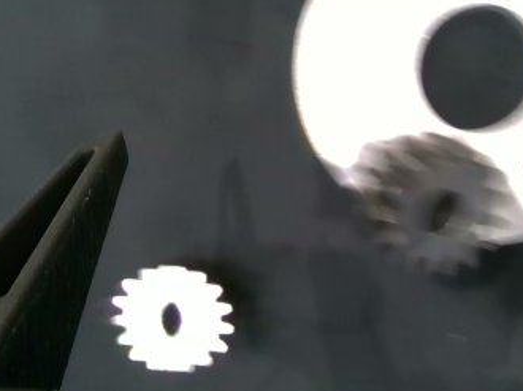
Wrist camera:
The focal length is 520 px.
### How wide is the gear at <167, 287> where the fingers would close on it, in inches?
Approximately 1.6 inches

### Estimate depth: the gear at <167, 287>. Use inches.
Approximately 7.9 inches

